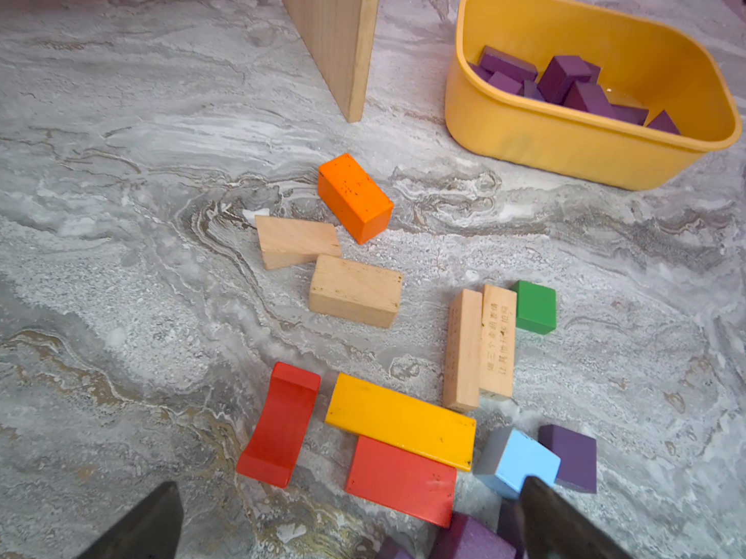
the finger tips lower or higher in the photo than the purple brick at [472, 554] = Higher.
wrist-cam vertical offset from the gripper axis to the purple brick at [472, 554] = Down 9.7 cm.
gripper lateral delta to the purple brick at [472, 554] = Right 6.1 cm.
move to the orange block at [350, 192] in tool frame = Left 0.1 cm; up 3.9 cm; forward 20.3 cm.
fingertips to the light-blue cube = 13.9 cm.
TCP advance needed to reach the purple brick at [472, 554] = 3.7 cm.
